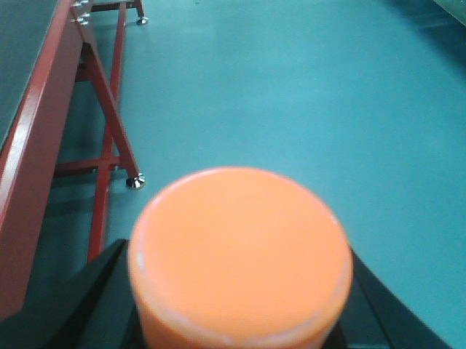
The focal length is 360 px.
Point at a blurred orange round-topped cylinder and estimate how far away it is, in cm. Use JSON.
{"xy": [240, 247], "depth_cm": 8.4}
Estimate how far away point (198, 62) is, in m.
2.103
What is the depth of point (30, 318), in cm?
7.9
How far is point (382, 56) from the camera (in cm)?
191.9
